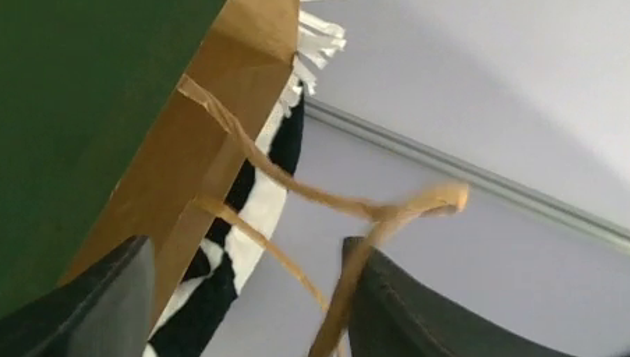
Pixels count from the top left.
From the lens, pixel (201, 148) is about 24.4cm away.
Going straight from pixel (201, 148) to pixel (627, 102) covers 71.7cm.
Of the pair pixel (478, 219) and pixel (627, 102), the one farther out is pixel (478, 219).
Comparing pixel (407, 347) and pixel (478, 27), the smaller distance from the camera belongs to pixel (407, 347).
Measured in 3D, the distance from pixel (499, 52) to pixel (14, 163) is 78.5cm.
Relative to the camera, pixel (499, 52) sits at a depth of 83.3cm.
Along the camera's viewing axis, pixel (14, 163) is 13.7cm out.
